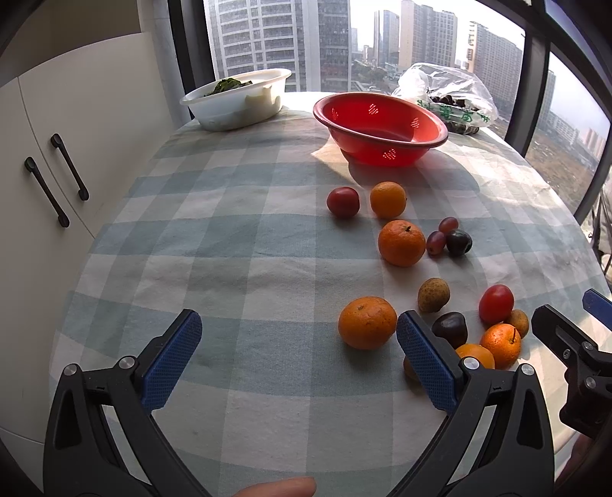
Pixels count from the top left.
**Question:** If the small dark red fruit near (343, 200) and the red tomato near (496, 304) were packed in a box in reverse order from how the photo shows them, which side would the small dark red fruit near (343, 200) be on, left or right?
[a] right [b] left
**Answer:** [a]

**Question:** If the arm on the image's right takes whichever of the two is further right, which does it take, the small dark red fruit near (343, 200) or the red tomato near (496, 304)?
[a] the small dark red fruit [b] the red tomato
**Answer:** [b]

